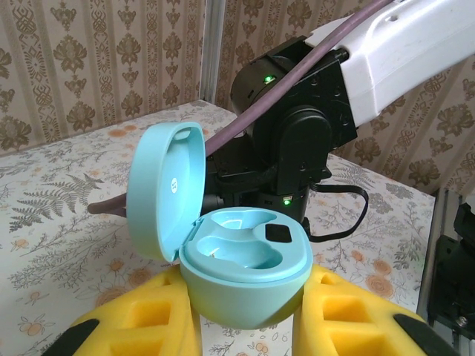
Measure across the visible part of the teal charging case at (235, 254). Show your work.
Actual size ≈ 5.6 cm
Edges: (134, 155), (293, 312)
Size in pixels = √((293 - 134)² + (312 - 155)²) = 223 px
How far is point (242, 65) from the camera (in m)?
0.88
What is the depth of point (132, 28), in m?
0.68
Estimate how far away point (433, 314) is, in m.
0.39
